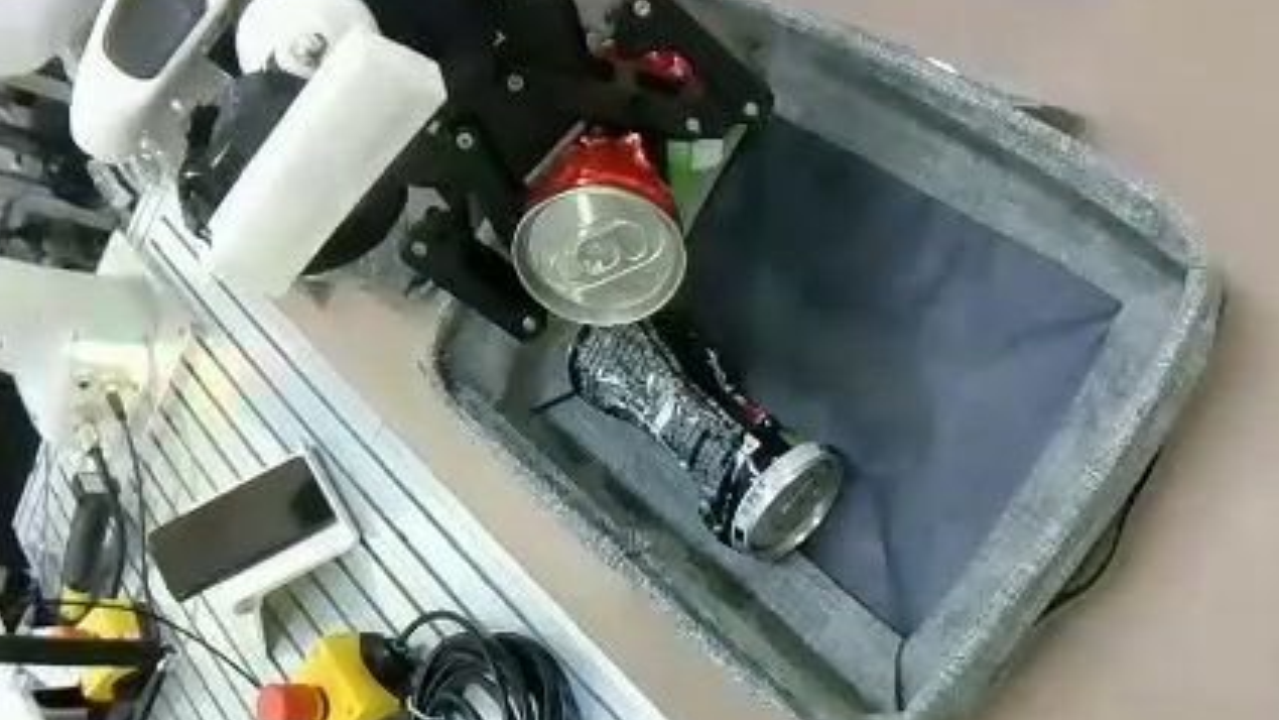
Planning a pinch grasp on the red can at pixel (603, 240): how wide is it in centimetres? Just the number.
5.0
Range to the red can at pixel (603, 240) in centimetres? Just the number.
33.0
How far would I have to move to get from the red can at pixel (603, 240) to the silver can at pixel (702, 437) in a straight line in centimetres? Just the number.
14.3
